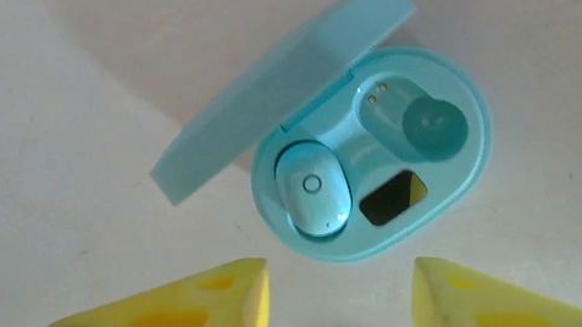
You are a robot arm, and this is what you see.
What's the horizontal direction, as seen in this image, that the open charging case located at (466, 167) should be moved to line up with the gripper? left
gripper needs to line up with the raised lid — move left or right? left
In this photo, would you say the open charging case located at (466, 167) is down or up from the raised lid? down
